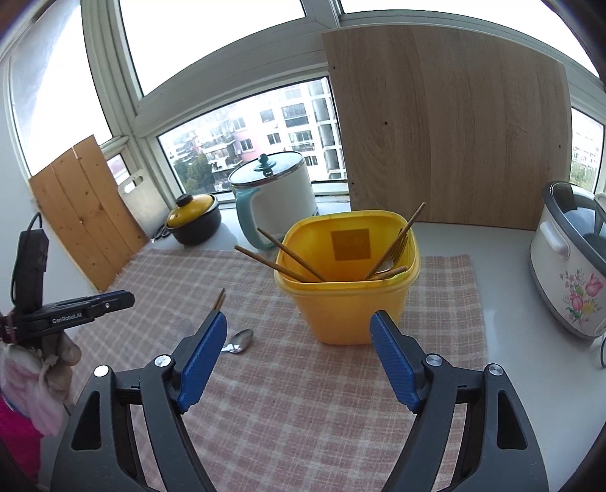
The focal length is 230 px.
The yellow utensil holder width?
About 0.133 meters
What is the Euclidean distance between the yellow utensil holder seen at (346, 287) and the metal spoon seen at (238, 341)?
About 0.214 meters
